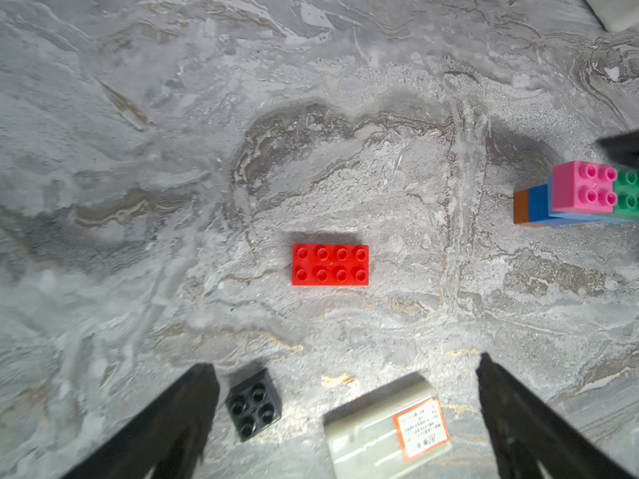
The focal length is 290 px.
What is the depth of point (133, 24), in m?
0.25
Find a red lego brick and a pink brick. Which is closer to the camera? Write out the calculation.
Red lego brick: pixel (326, 265), depth: about 23.8 cm
Pink brick: pixel (583, 181), depth: about 20.3 cm
Depths: 20.3 < 23.8
Closer to the camera: pink brick
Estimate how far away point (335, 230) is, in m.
0.26
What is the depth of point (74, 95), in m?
0.24
